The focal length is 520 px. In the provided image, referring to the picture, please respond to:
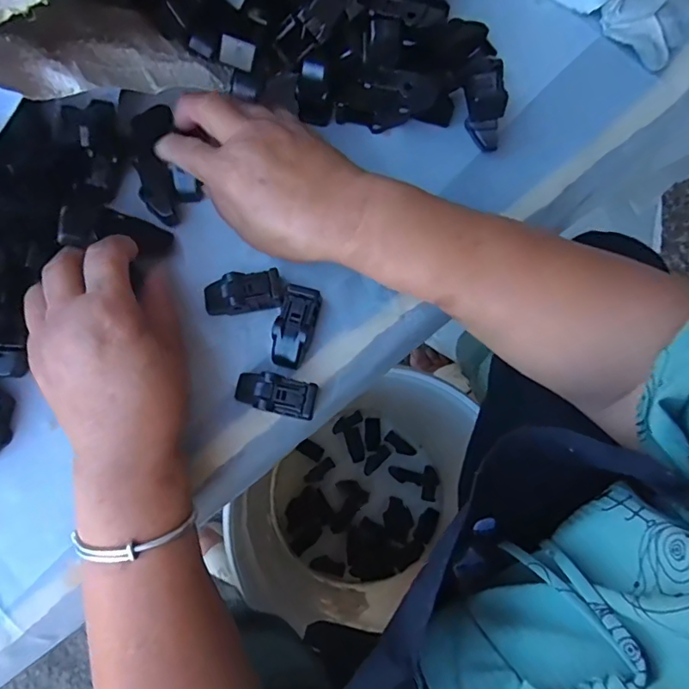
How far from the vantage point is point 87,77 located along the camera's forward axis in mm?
251

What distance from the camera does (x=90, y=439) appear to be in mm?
257

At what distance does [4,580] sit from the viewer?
292mm

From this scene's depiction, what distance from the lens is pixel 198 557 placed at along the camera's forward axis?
0.286 m

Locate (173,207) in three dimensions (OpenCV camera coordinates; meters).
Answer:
(-0.114, -0.092, 0.338)

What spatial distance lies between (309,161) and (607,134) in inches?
8.63

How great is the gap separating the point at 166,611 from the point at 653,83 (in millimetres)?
459

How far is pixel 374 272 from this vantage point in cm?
30.2

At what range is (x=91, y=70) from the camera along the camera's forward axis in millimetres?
256

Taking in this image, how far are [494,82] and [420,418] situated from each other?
1.789ft

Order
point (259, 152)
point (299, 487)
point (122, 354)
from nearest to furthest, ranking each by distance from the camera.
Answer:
point (122, 354) → point (259, 152) → point (299, 487)

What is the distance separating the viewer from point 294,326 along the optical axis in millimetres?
319

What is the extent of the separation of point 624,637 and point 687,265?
0.853 m

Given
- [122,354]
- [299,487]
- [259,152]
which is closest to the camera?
[122,354]

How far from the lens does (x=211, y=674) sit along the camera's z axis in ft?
0.868

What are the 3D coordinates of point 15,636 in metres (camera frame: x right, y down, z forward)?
(-0.187, 0.165, 0.290)

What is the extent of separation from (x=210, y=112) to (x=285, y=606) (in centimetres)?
48.9

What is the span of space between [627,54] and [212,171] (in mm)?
313

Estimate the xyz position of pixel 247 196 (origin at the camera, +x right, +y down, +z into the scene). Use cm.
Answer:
(-5.6, -8.5, 29.2)

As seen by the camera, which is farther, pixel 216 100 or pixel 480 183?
pixel 480 183

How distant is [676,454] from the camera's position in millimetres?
254

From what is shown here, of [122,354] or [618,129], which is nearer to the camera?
[122,354]

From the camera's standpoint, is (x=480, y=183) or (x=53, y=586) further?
(x=480, y=183)
